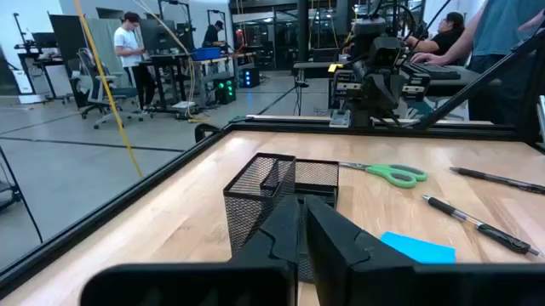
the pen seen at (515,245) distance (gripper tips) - 34 cm
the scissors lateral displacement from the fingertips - Right: 21 cm
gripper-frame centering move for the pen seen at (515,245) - Right: 26 cm and down: 14 cm
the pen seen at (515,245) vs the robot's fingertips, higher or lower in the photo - Lower
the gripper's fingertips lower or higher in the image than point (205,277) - Higher
